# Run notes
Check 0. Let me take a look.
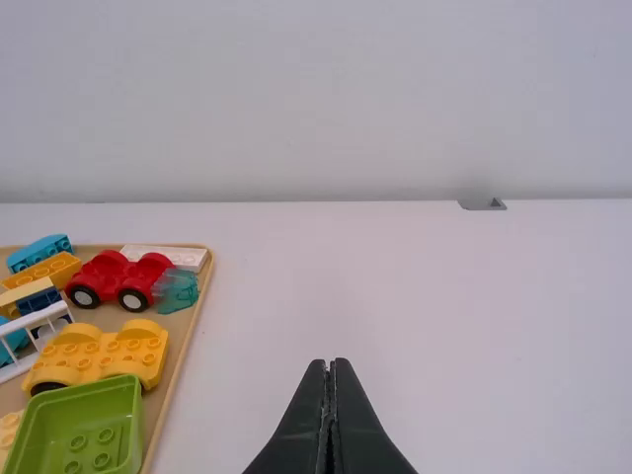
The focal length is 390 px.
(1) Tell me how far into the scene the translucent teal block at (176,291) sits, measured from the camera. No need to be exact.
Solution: It's about 36 centimetres away.
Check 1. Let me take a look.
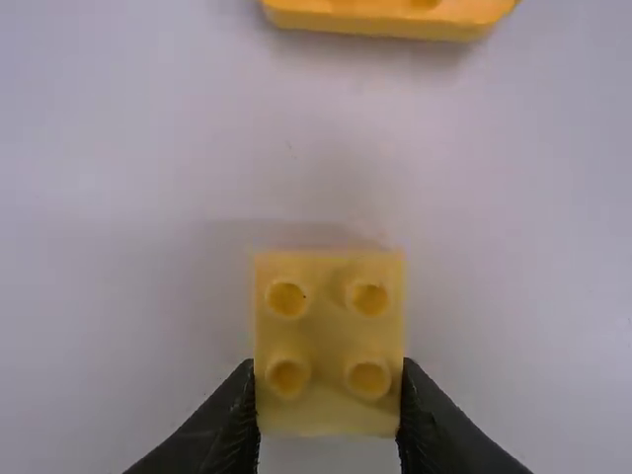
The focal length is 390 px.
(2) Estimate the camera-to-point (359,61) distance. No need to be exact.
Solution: Close to 9 centimetres.
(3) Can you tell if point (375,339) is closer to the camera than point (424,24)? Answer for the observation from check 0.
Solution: Yes
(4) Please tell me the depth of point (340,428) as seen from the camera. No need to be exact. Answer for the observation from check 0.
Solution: It's roughly 6 centimetres from the lens.
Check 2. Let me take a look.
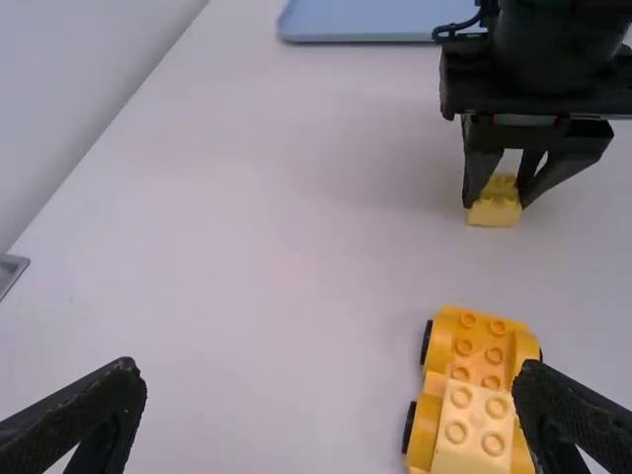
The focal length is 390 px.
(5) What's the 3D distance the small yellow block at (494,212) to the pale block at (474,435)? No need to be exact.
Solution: 15 centimetres
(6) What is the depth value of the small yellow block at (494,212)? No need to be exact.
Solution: 26 centimetres, roughly.
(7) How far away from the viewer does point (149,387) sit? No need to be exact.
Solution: I'd say 25 centimetres.
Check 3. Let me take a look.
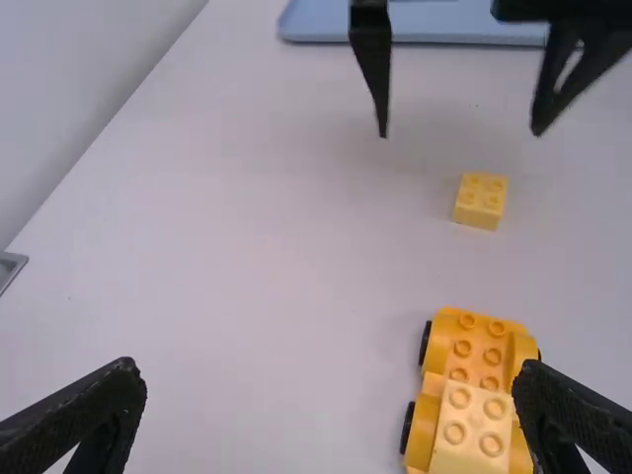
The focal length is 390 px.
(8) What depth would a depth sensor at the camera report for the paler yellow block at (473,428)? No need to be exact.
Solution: Close to 18 centimetres.
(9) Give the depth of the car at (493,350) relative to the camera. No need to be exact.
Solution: Roughly 21 centimetres from the viewpoint.
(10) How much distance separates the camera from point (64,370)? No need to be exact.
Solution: The depth is 26 centimetres.
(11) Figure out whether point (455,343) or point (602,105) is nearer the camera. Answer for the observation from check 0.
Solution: Point (455,343) is nearer.
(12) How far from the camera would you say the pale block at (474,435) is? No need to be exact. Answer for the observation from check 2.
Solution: Looks like 17 centimetres.
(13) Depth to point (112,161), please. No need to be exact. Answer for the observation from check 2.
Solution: Around 38 centimetres.
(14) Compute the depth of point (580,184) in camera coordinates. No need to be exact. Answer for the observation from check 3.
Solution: About 29 centimetres.
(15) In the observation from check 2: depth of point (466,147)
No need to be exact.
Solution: I'd say 22 centimetres.
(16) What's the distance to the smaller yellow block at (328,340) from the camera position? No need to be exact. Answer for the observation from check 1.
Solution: 8 centimetres or so.
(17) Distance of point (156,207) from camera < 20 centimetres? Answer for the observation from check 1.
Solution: Yes
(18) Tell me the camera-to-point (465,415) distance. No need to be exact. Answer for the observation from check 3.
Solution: Estimated at 18 centimetres.
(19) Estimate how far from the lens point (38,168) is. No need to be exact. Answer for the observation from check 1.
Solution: Point (38,168) sits about 10 centimetres away.
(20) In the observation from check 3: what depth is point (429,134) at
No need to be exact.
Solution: It's about 34 centimetres away.
